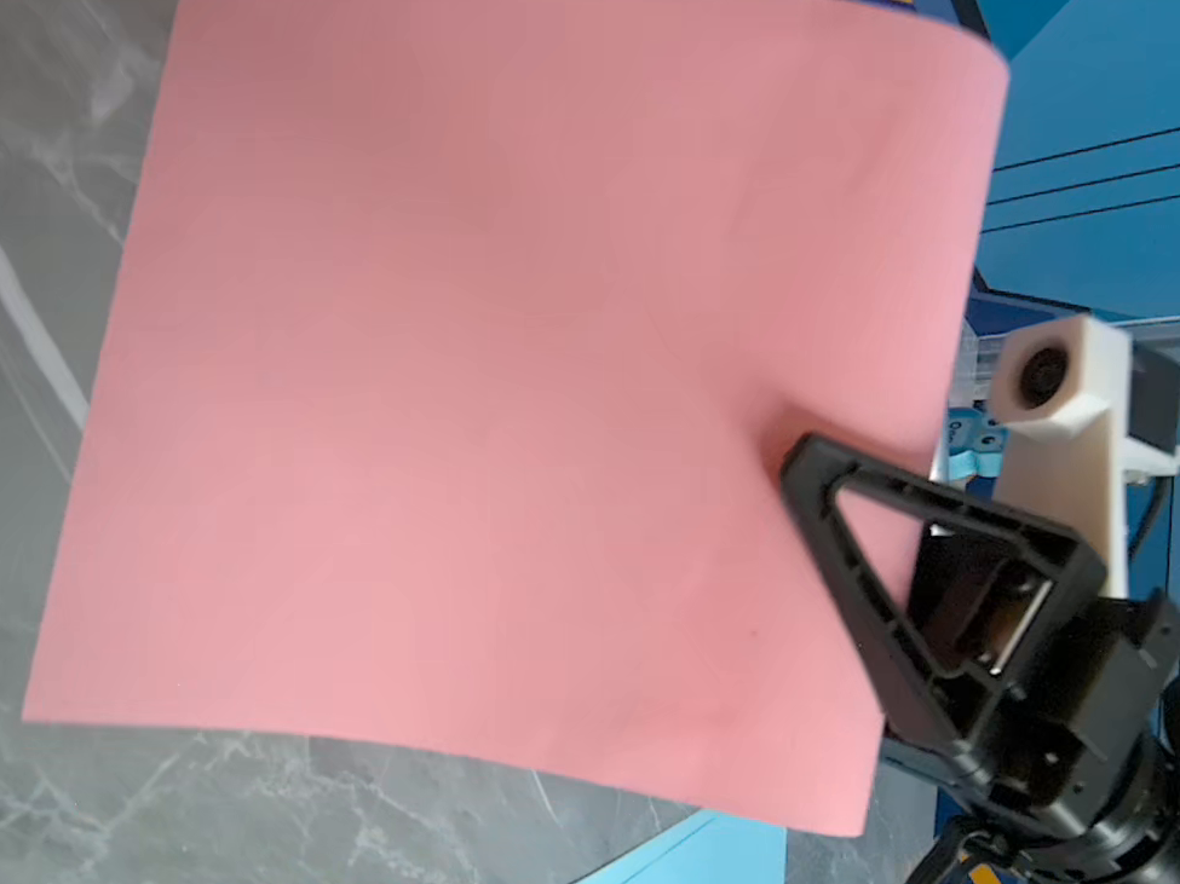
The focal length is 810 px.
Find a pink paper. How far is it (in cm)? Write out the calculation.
Pixel: (559, 204)
Opposite edges: (125, 254), (941, 416)
Apparent span = sqrt((941 - 125)**2 + (416 - 254)**2) = 832 px
True span ~ 20.6 cm
Depth = focal length * true span / apparent span = 810 * 20.6 / 832 = 20.1 cm
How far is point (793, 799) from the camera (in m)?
0.215
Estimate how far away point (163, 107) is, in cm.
18.3
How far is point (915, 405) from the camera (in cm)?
22.2
